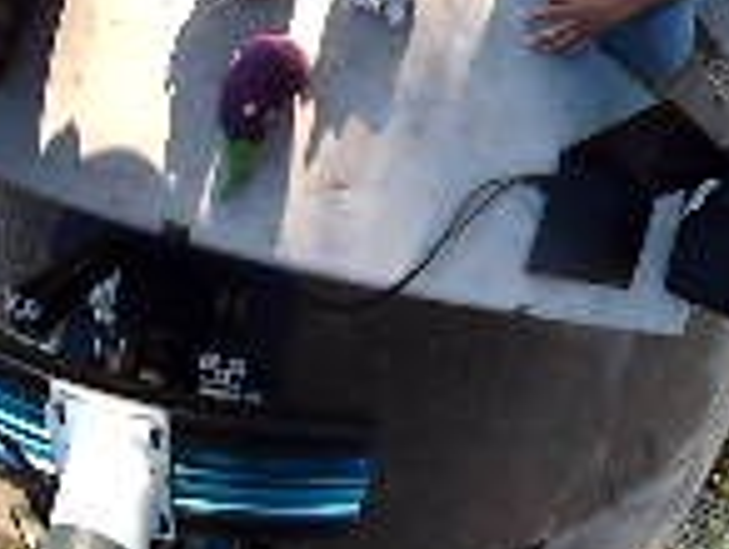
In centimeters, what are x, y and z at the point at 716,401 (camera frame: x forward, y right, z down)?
(222.1, 283.5, 127.0)

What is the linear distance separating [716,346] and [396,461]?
248.5cm

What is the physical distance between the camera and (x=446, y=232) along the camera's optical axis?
1.936 ft

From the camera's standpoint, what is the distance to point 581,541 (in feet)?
6.629

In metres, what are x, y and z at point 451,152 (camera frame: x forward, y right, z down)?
(0.561, 0.130, -0.190)

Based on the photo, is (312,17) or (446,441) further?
(446,441)

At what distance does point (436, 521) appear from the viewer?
1514mm

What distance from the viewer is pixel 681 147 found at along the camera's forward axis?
0.478 meters

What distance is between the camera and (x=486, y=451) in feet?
4.806

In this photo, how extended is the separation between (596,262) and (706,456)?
3.724 m

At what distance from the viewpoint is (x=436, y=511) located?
149.4 centimetres

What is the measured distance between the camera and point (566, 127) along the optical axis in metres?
0.599

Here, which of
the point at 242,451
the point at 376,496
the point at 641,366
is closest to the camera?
the point at 242,451

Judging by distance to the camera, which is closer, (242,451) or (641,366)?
(242,451)

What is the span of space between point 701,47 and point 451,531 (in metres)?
2.298

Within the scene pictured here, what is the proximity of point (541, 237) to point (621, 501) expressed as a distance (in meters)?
2.610

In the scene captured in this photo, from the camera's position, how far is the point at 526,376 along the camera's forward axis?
141.3 cm

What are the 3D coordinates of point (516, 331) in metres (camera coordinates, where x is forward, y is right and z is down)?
(1.335, 0.552, 0.229)

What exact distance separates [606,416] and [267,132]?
205.7 cm

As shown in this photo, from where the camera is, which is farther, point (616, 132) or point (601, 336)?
point (601, 336)

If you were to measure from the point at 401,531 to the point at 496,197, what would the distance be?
1.503 meters

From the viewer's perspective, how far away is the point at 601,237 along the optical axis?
683 mm

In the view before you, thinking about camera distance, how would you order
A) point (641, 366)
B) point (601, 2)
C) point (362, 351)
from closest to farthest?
point (601, 2)
point (362, 351)
point (641, 366)
